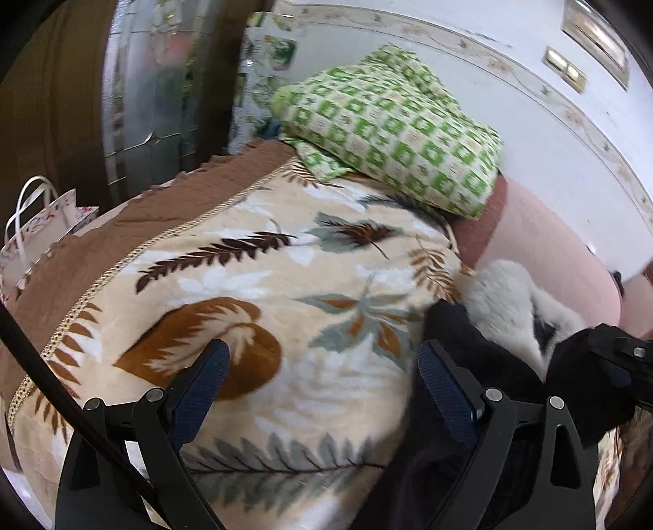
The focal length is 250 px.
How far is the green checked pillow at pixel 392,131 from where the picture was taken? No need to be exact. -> 0.42m
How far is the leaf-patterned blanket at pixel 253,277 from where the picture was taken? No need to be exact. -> 0.29m
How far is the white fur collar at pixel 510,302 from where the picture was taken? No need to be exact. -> 0.30m
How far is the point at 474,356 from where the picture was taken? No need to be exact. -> 0.22m
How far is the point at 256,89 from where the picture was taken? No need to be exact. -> 0.63m
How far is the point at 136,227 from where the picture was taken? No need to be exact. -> 0.28m
